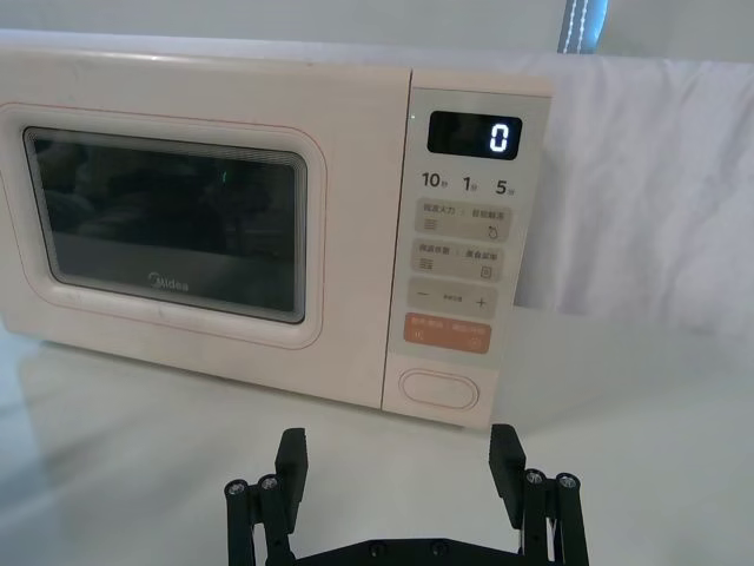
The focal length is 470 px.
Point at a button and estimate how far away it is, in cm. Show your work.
Position in the image: (430, 388)
Opposite edges: (399, 383), (477, 396)
Size in pixels = sqrt((477 - 399)**2 + (396 - 383)**2) = 79 px
Actual size ~ 5.6 cm
Distance from the camera = focal length * actual size / size in pixels = 470 * 5.6 / 79 = 33.3 cm
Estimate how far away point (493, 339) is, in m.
0.311
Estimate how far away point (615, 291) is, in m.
0.631
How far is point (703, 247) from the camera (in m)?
0.584
